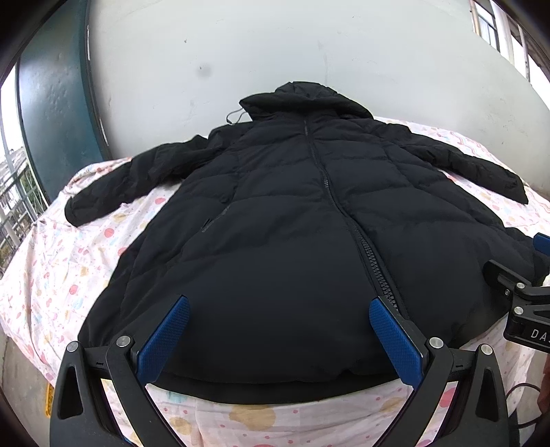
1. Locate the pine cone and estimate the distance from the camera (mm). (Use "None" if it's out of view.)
None
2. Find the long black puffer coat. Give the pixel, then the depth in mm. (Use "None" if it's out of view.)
292,234, 193 millimetres
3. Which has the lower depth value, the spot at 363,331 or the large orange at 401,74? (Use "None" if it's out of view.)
None
